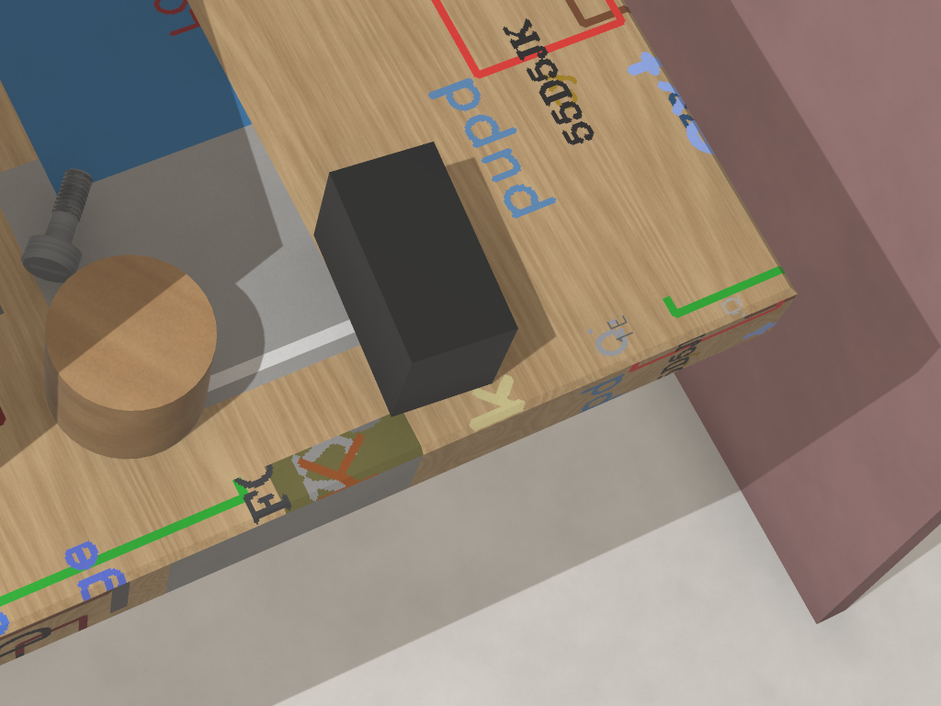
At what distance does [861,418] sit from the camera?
3.833 ft

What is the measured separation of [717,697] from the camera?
50.48 inches

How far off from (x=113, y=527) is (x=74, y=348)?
5.0 cm

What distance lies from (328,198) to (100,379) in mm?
82

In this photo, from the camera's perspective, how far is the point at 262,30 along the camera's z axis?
656 mm

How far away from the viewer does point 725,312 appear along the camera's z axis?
2.119ft

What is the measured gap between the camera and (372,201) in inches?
23.55

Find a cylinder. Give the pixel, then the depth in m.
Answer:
(129, 356), 0.573 m

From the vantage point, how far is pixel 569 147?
65.8 centimetres

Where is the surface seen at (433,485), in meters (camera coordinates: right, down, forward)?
(-0.021, 0.076, 1.303)

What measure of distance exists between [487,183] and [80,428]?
0.14 meters

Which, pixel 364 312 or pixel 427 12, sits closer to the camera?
pixel 364 312

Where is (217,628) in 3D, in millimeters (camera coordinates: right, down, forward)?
(-138, 150, 1248)

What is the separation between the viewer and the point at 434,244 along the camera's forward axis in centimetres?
59.6

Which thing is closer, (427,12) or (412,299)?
(412,299)

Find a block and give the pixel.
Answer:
(413, 278)

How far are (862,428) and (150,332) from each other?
25.97 inches

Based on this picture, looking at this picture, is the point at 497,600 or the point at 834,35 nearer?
the point at 834,35

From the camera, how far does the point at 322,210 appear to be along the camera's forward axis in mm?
617
